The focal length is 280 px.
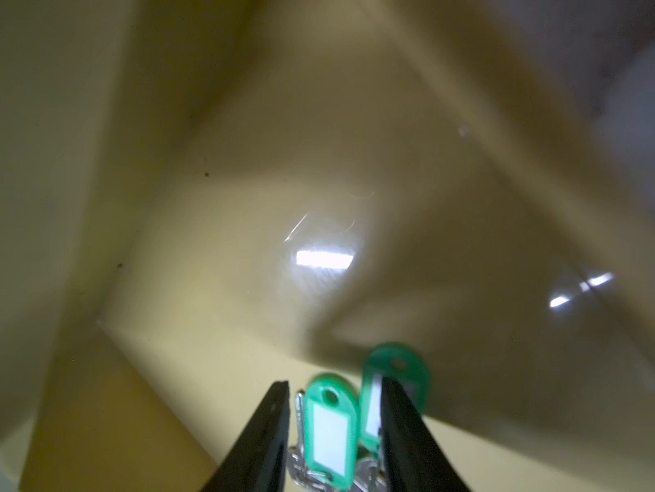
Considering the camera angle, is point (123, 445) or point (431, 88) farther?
point (123, 445)

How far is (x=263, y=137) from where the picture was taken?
0.278 ft

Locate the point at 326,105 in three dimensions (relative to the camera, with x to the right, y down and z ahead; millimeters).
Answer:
(0, -36, 75)

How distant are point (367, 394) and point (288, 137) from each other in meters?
0.085

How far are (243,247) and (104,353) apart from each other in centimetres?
11.4

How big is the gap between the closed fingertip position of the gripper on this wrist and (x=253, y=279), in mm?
47

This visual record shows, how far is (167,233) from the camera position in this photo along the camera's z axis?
0.113 meters

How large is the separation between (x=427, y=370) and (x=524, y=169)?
61mm

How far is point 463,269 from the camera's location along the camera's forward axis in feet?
0.248

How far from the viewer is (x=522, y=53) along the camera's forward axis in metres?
0.056

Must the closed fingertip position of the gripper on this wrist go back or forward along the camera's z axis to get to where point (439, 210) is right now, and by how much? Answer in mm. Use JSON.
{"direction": "back", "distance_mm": 23}

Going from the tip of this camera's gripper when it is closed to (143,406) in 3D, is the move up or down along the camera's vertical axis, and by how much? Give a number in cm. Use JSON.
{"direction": "down", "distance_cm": 3.1}

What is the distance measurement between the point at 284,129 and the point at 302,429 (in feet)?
0.357

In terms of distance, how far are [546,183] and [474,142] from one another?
1.8 cm

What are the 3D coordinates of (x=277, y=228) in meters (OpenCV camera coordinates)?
(-0.017, -0.006, 0.093)

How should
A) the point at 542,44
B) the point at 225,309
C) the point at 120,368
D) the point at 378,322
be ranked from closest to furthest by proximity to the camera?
the point at 542,44, the point at 378,322, the point at 225,309, the point at 120,368

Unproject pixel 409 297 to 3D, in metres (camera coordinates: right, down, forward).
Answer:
(0.025, 0.015, 0.084)

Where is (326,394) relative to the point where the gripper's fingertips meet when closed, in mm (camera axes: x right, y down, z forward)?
(-1, 4, 11)

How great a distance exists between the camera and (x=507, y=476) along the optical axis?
0.090 metres

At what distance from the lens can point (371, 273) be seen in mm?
86

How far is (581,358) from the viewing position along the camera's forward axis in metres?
0.071

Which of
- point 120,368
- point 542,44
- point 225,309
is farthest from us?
point 120,368

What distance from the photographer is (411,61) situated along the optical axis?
0.065m

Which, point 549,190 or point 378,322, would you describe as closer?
point 549,190

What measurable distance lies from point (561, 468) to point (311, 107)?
122mm

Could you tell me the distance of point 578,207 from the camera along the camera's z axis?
0.061 meters

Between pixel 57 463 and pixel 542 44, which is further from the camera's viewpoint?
pixel 57 463
